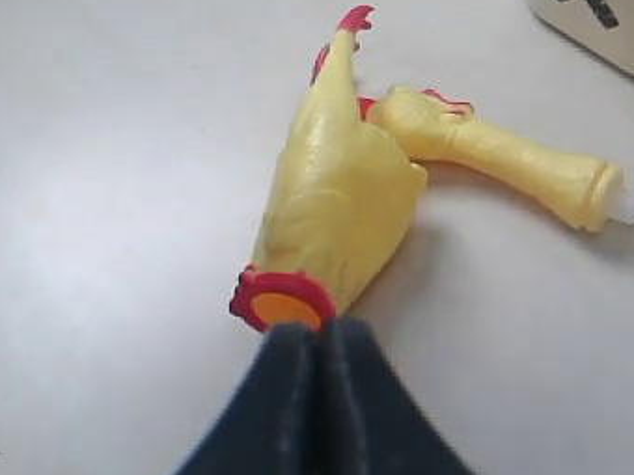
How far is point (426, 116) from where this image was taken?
0.529m

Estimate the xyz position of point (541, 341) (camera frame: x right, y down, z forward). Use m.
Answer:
(0.112, 0.051, 0.466)

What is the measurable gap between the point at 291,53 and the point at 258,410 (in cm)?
55.3

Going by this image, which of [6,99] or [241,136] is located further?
[6,99]

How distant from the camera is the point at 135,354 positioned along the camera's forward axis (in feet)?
1.597

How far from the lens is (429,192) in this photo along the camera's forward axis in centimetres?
53.4

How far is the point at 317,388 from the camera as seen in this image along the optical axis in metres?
0.100

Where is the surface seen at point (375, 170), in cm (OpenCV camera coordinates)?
(3.0, -3.4, 45.9)

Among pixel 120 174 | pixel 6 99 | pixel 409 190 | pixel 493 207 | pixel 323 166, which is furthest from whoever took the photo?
pixel 6 99

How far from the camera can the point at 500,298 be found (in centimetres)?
48.4

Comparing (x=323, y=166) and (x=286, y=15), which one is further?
(x=286, y=15)

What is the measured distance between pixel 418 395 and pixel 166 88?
0.930 ft

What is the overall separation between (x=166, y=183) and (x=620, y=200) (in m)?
0.263

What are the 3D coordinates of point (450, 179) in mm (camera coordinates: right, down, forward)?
(79, -34, 539)

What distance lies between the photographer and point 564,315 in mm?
474

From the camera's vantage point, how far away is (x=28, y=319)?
1.669 feet

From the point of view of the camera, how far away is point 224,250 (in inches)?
20.62

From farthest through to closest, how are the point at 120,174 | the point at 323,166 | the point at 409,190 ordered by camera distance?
the point at 120,174, the point at 409,190, the point at 323,166

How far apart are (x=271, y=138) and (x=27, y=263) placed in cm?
16.3

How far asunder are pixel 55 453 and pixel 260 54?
0.300 metres

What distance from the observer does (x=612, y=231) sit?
1.652ft

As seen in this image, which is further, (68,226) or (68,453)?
(68,226)

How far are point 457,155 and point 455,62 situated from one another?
106mm
